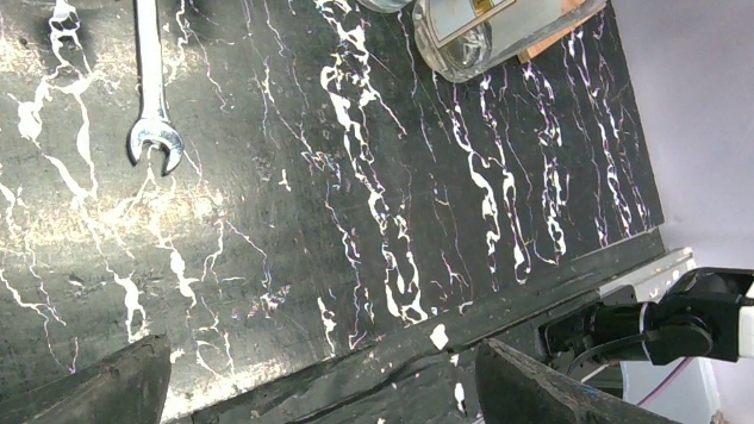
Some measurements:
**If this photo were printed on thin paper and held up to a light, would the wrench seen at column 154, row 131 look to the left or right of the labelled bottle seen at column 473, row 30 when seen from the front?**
left

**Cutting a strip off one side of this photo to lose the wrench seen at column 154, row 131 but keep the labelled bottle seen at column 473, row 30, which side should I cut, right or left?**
left

